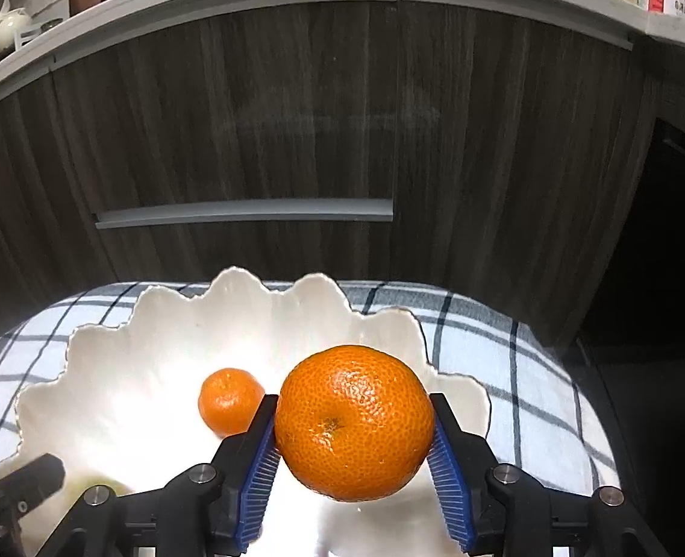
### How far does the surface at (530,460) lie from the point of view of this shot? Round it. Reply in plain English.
The surface at (530,460) is at a depth of 19 centimeters.

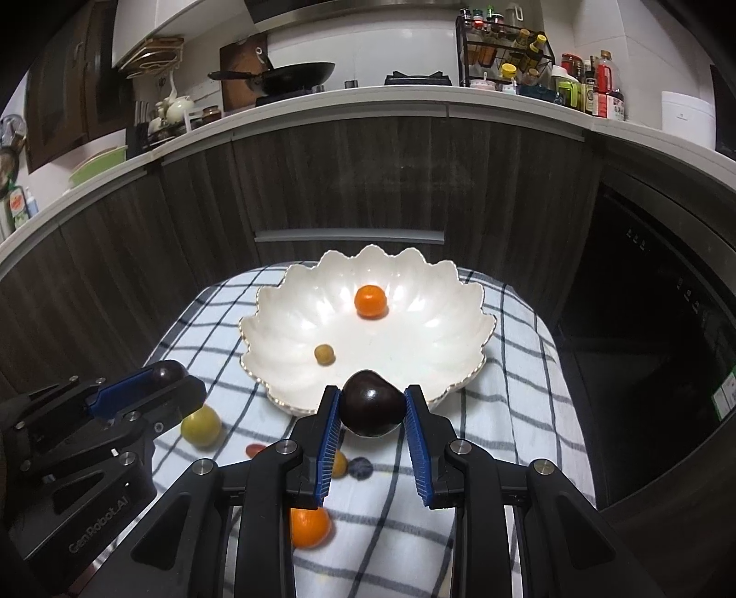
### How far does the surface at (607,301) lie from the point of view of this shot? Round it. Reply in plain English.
The surface at (607,301) is at a depth of 49 centimeters.

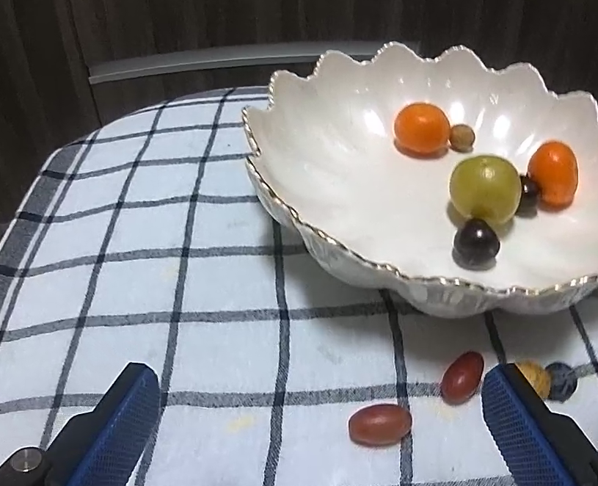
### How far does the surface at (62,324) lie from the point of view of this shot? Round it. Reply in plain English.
The surface at (62,324) is at a depth of 25 centimeters.

